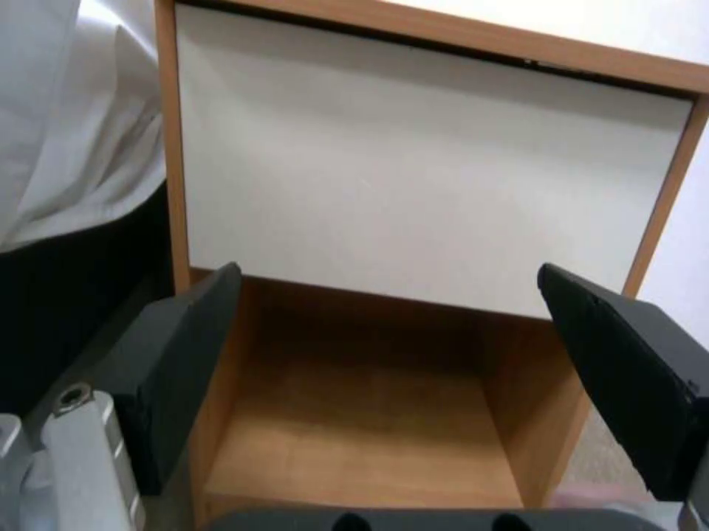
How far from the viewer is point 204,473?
396 millimetres

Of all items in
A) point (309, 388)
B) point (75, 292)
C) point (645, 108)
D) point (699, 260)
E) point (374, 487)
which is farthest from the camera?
point (699, 260)

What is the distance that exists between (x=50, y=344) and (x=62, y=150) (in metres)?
0.138

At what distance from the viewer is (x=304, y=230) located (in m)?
0.285

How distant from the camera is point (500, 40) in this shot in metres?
0.219

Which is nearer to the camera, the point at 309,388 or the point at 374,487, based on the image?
the point at 374,487

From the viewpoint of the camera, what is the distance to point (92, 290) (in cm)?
34.0

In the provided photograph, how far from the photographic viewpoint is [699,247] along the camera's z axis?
0.624 metres

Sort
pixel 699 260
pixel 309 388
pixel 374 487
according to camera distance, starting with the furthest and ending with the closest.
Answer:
pixel 699 260 → pixel 309 388 → pixel 374 487

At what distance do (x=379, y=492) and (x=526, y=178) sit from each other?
31.7 centimetres

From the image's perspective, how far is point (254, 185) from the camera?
0.274 m

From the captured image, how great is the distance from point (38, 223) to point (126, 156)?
0.081 metres

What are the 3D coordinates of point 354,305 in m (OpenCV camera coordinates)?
(0.000, 0.055, 0.655)

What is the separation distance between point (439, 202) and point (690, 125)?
0.179 metres

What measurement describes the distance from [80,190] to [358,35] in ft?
0.710

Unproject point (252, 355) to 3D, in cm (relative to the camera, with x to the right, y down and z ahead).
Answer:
(-15.7, 10.5, 55.9)

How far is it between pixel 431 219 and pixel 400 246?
0.029 metres

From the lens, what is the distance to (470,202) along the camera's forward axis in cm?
27.3

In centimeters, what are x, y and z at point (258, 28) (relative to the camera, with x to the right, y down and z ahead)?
(-6.3, -11.8, 23.7)

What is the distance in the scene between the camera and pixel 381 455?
46.5 centimetres

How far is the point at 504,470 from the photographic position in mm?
467

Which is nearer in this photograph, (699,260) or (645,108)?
(645,108)
